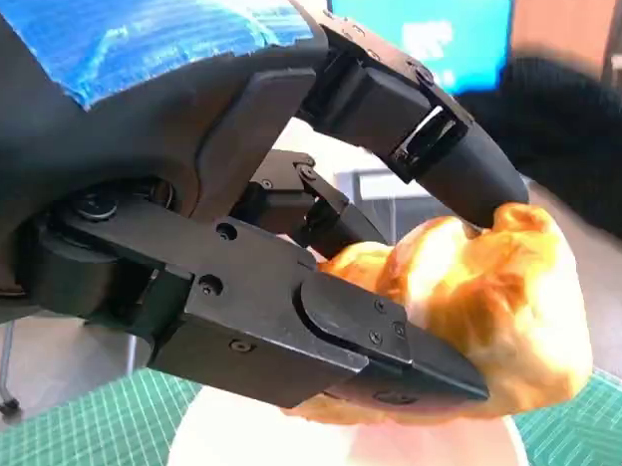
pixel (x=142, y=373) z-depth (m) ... 0.424
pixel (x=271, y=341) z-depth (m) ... 0.065
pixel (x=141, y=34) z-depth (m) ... 0.054
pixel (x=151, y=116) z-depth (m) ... 0.056
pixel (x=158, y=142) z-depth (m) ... 0.061
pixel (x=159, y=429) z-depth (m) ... 0.356
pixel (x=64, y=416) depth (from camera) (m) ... 0.378
